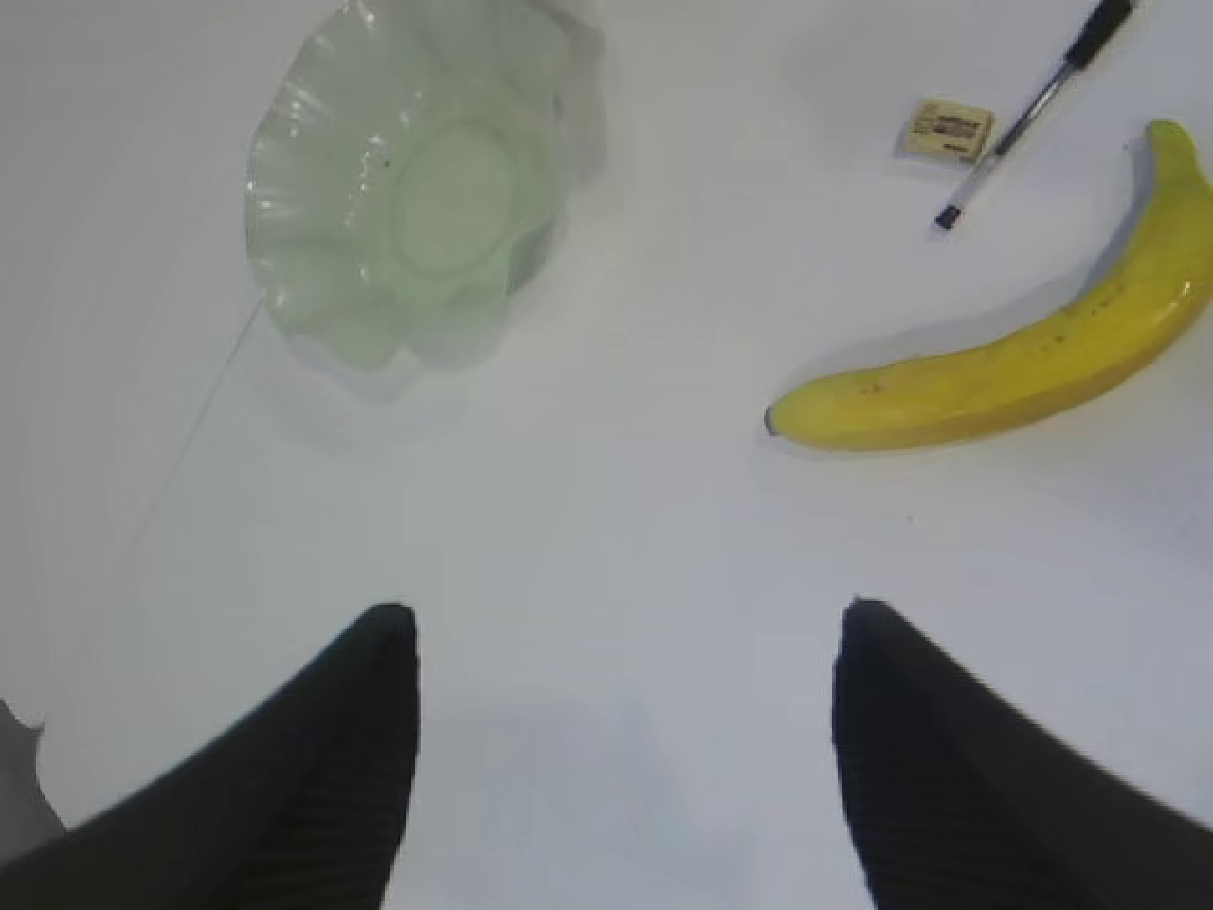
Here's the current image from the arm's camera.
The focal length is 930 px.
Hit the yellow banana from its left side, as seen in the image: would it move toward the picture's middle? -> no
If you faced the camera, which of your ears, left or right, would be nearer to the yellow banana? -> left
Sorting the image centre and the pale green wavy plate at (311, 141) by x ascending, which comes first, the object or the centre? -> the object
